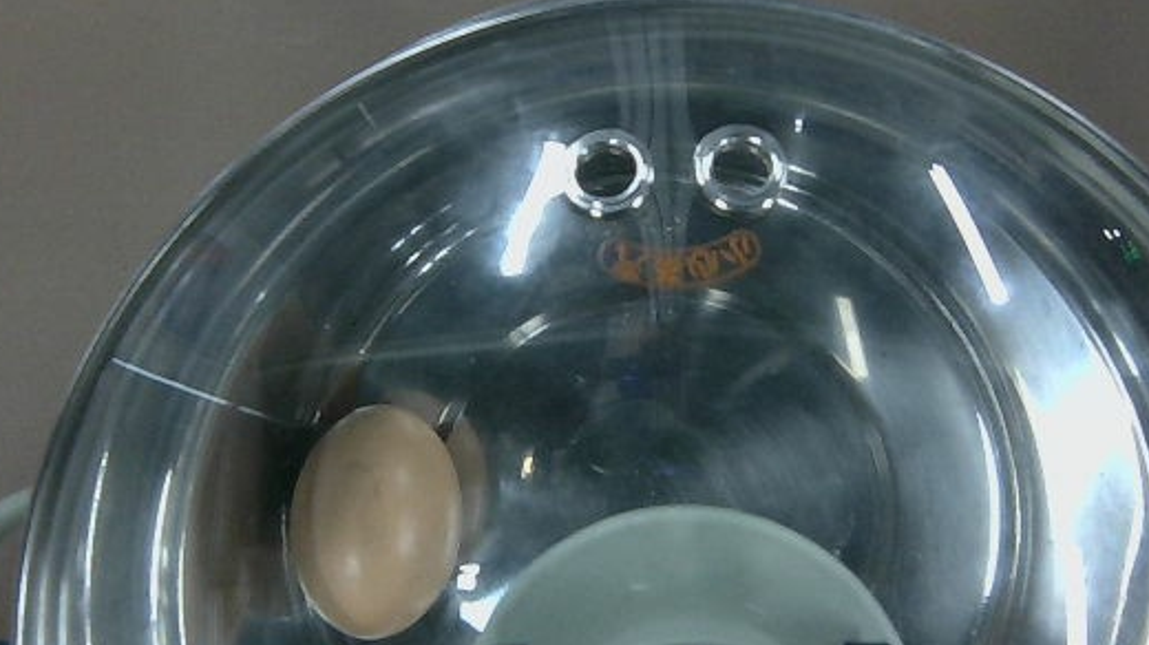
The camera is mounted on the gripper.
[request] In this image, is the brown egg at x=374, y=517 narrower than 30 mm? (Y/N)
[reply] N.
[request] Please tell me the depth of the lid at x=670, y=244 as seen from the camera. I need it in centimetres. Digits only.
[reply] 26.2
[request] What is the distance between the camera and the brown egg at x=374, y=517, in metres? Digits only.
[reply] 0.250
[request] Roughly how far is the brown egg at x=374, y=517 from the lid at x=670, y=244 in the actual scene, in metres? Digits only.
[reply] 0.101
